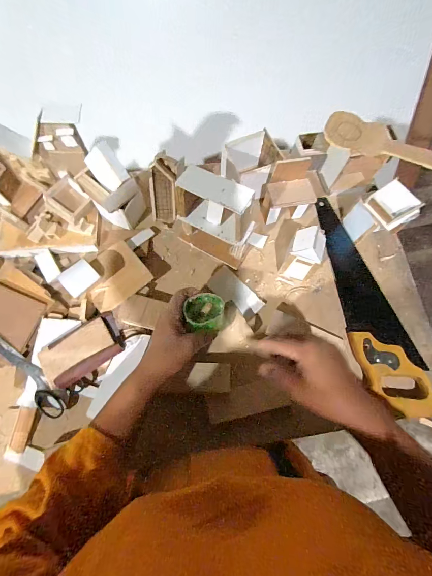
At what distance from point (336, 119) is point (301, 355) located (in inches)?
16.19

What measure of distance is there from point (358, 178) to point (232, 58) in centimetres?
64.7

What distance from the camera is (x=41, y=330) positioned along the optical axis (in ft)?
1.482

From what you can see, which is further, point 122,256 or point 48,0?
point 48,0

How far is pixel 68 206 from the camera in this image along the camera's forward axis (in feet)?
1.681

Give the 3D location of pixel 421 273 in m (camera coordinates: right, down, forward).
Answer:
(0.989, -0.072, 1.426)

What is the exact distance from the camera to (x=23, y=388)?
0.444 meters

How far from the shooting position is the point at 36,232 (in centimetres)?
51.1

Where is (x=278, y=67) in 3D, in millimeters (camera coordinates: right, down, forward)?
(200, -708, 950)

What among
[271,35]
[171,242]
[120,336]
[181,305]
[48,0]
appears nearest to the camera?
[181,305]

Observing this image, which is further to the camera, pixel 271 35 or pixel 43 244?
pixel 271 35

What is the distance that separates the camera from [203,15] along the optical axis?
33.86 inches

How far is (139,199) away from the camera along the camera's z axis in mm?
567

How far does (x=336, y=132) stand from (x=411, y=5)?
2.228 feet

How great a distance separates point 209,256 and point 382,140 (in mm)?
348

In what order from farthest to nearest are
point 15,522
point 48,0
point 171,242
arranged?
point 48,0, point 171,242, point 15,522

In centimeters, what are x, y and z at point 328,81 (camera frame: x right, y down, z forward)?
(35.8, -65.7, 94.3)

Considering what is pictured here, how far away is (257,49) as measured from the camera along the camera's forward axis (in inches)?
36.41

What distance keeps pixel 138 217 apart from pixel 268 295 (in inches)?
11.14

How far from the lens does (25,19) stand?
81.5 cm

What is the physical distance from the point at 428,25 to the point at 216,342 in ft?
3.431

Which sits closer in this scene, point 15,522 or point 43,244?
point 15,522

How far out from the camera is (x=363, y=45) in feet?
2.876
